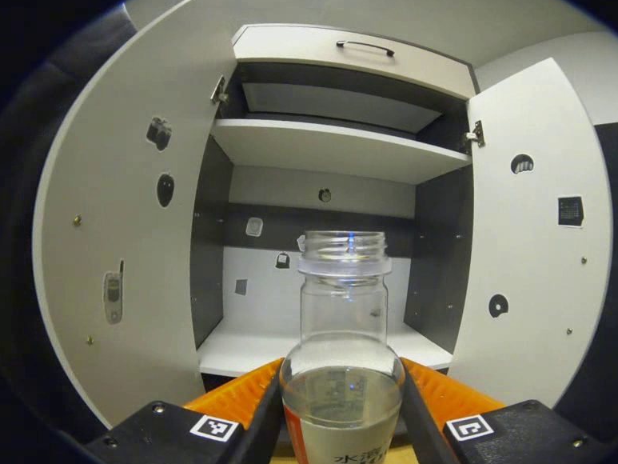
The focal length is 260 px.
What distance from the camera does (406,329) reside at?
0.568m

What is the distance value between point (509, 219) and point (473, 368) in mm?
277

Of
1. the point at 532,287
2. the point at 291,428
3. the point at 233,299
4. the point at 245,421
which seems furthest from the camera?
the point at 233,299

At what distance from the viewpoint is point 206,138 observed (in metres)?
0.351

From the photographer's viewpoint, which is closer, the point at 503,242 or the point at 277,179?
the point at 503,242

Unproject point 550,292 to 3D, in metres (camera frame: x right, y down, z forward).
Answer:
(0.284, 0.077, 0.193)

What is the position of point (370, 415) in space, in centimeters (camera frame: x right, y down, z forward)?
(2.5, 9.5, 8.5)

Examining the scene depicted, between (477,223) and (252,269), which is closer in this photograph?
(477,223)

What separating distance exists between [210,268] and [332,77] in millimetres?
491

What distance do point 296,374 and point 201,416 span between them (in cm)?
5.1

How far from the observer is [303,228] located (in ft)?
2.027

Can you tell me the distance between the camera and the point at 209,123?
1.131 feet

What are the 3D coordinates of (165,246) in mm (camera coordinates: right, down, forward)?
(-171, 17, 270)

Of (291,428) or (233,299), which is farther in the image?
(233,299)

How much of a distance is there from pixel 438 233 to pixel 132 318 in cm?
56.4

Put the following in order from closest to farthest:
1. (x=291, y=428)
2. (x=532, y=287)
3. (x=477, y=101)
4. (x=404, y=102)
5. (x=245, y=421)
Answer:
1. (x=245, y=421)
2. (x=291, y=428)
3. (x=532, y=287)
4. (x=477, y=101)
5. (x=404, y=102)

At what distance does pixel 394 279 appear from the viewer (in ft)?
2.065

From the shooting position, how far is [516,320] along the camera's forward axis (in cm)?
24.0

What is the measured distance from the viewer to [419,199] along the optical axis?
620 mm

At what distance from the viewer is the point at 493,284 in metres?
0.303

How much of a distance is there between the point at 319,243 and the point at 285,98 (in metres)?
0.564

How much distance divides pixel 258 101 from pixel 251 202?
0.291m

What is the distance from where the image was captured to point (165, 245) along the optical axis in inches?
10.62
